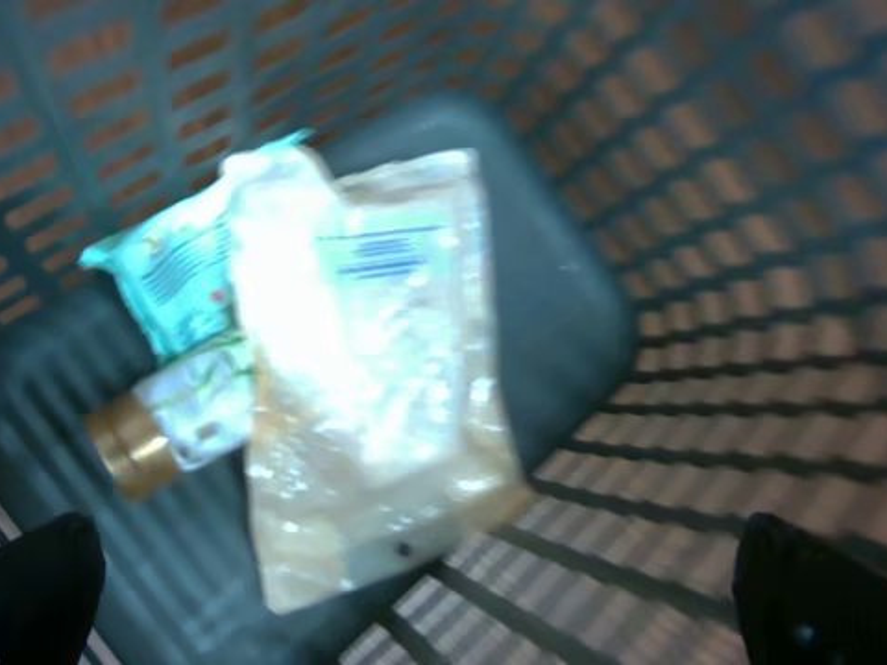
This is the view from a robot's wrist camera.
Relative to my fingertips, how far to the side is the teal packet near (163,259)? Report lengths in inches. -> left 4.6
How far does the arm still need to advance before the fingertips are even with the teal packet near (163,259)? Report lengths in inches. Just the number. -> 7.9
